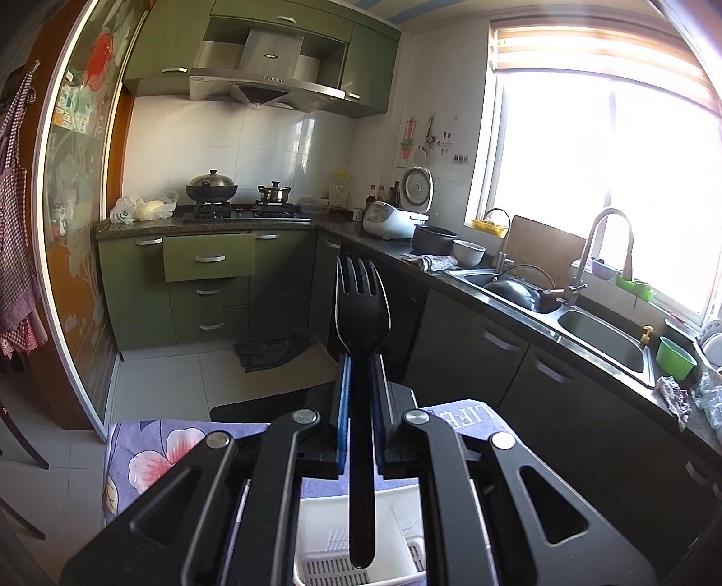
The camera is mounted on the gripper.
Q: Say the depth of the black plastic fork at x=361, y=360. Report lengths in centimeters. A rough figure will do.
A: 12 centimeters
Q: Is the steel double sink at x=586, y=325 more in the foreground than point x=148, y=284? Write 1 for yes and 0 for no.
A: 1
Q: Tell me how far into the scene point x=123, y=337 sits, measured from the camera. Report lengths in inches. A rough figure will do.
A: 45 inches
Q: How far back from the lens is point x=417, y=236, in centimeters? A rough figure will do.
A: 120 centimeters
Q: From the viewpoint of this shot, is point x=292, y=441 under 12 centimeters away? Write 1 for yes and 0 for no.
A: 1
